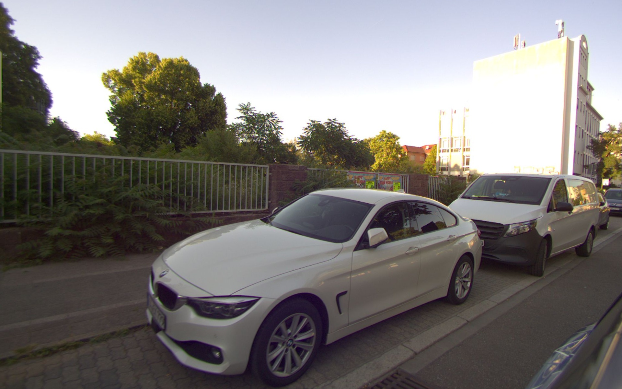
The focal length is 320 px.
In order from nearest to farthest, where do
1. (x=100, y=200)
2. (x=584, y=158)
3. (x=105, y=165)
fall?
(x=100, y=200), (x=105, y=165), (x=584, y=158)

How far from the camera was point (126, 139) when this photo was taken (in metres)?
44.8

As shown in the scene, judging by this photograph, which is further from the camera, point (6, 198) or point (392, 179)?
point (392, 179)

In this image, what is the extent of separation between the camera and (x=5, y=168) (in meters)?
4.94

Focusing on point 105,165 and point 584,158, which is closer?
point 105,165

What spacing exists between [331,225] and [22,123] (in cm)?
2407

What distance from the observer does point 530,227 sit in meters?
5.66

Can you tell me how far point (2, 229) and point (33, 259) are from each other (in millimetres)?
588

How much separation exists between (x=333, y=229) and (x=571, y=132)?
5475 centimetres

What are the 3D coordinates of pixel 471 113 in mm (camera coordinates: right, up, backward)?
(31637, 14264, -61958)

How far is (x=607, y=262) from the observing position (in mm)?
6785

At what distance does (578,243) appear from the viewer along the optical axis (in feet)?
23.4

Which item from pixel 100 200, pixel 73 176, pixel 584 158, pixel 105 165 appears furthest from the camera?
pixel 584 158

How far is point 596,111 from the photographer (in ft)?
195

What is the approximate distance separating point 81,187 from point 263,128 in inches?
703

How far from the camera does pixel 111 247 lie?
5.46 m

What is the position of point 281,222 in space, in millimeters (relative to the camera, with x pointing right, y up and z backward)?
(-318, -376, -3953)

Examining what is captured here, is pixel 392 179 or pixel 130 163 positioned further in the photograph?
pixel 392 179

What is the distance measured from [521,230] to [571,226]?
1.87 meters

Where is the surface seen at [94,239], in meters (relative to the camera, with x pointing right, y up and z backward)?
(-3.43, -0.75, -5.19)

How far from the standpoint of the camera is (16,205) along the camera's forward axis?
501 cm

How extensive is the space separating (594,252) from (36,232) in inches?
462

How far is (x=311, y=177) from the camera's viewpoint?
338 inches
